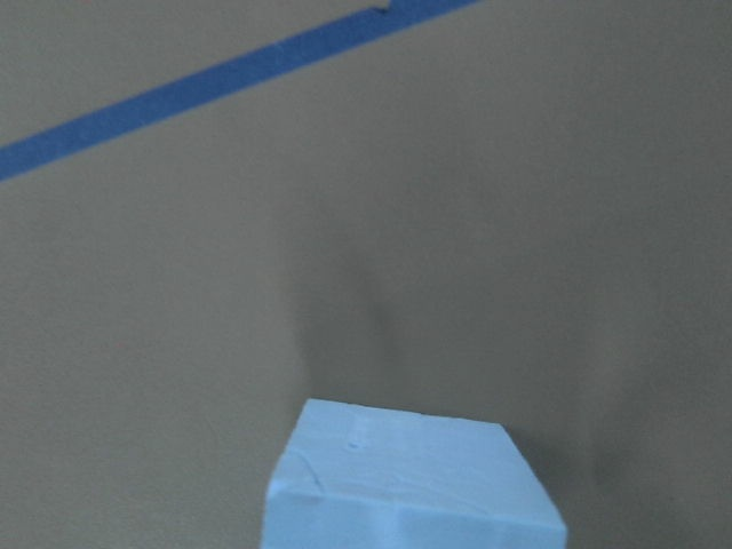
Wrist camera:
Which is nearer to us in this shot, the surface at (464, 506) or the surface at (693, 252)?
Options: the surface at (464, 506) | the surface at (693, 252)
the surface at (464, 506)
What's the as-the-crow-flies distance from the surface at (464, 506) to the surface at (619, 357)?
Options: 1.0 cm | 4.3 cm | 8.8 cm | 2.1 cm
8.8 cm
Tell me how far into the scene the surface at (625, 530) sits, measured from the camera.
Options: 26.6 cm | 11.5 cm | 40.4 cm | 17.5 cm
17.5 cm
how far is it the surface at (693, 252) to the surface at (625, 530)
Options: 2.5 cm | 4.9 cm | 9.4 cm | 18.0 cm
9.4 cm
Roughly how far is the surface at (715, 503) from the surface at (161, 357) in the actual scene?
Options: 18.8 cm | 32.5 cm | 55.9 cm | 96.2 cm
18.8 cm
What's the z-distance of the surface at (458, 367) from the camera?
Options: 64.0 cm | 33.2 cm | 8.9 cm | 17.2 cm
17.2 cm
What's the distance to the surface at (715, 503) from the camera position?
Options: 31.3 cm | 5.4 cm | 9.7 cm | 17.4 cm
17.4 cm
